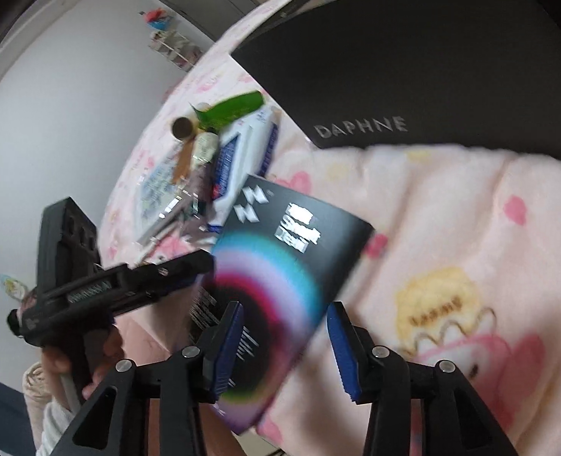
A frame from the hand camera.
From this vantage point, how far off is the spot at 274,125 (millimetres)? 223 mm
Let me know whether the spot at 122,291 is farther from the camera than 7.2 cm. Yep
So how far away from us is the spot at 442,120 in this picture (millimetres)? 104 mm
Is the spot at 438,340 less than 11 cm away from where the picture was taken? Yep
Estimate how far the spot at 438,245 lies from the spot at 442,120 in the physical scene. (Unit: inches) 3.0 in
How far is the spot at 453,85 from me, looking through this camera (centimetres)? 7.9 cm
